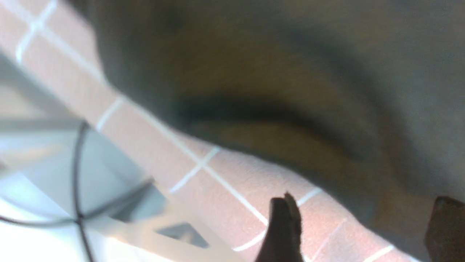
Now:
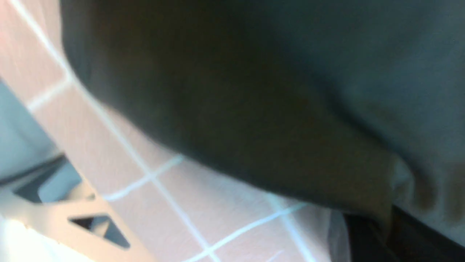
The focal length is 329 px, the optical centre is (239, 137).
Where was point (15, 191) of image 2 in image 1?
[111, 216]
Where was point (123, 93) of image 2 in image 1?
[159, 91]
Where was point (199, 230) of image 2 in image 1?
[255, 208]
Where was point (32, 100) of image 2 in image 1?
[95, 116]
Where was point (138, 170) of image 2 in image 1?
[190, 161]
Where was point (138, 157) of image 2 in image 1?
[185, 148]
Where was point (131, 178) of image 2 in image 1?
[184, 168]
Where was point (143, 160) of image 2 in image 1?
[190, 149]
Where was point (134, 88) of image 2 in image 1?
[166, 85]
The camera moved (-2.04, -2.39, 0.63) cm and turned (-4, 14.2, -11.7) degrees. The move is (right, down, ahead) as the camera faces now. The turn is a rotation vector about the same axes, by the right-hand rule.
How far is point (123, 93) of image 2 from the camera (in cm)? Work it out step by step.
In image 1: (159, 91)
Lens distortion: small
With the camera's turn undone = (159, 91) rotated by (4, -14.2, 11.7) degrees = (79, 36)
Parallax in y = 36 − 93 = -57 px
Pixels from centre = 36 − 137 = -101 px
Depth = (focal length × move down − pixels from centre × move ahead) / parallax = (329 × (-2.39) − (-101) × 0.63) / (-57) = (-786.31 − (-63.63)) / (-57) = -722.68 / (-57) = 12.7 cm
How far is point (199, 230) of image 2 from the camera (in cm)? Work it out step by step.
In image 1: (255, 208)
Lens distortion: small
With the camera's turn undone = (255, 208) rotated by (4, -14.2, 11.7) degrees = (161, 179)
Parallax in y = 179 − 230 = -51 px
Pixels from centre = 179 − 137 = 42 px
Depth = (focal length × move down − pixels from centre × move ahead) / parallax = (329 × (-2.39) − 42 × 0.63) / (-51) = (-786.31 − 26.46) / (-51) = -812.77 / (-51) = 15.9 cm
